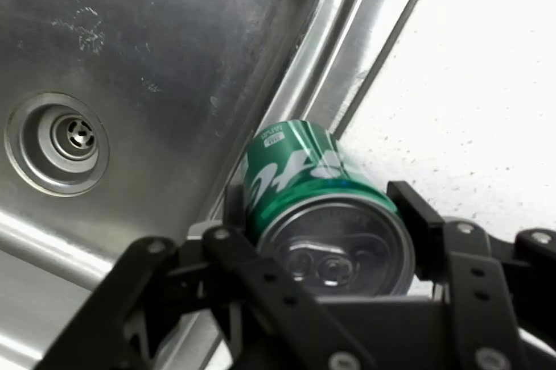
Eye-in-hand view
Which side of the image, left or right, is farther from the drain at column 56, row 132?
right
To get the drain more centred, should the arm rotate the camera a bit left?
yes
